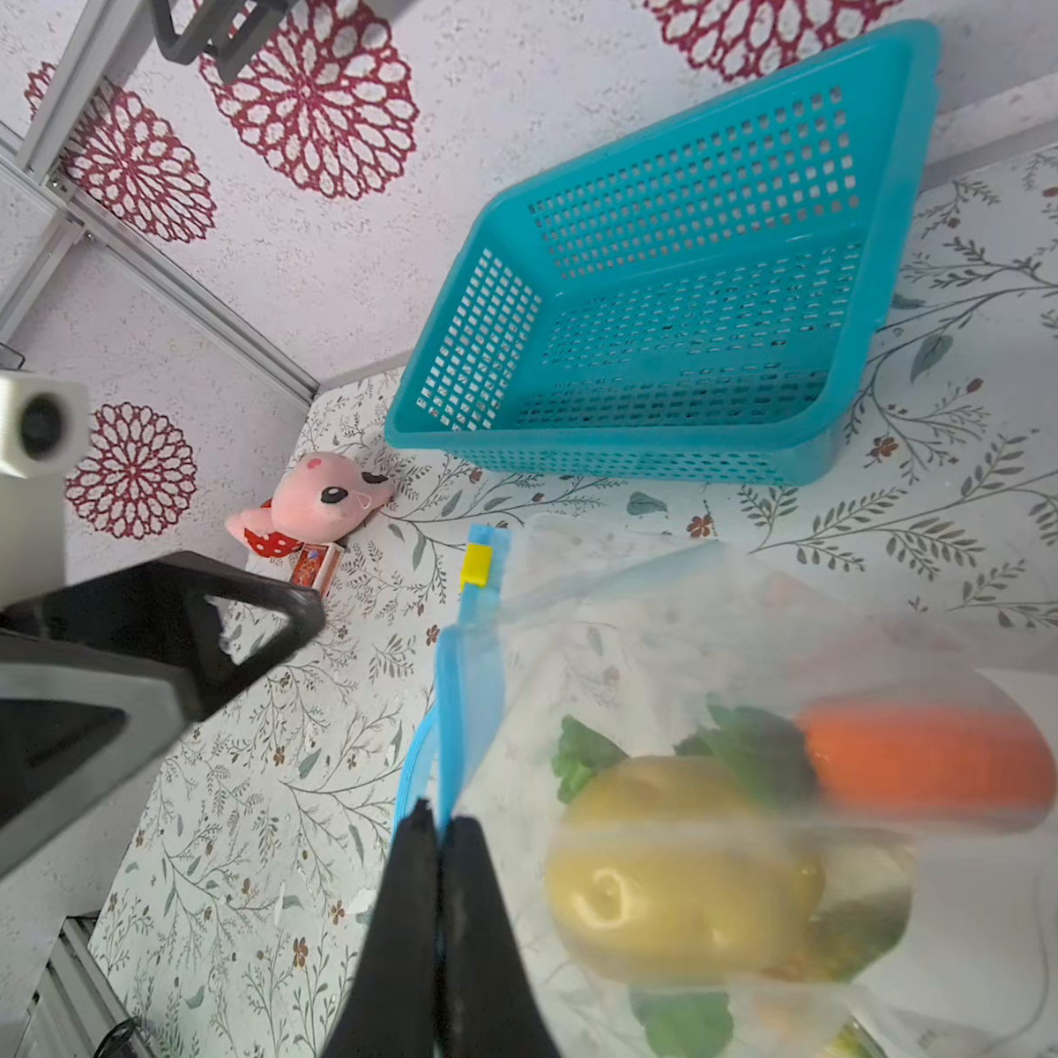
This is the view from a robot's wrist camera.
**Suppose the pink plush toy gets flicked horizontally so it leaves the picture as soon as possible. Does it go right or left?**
left

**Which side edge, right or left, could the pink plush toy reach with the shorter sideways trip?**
left

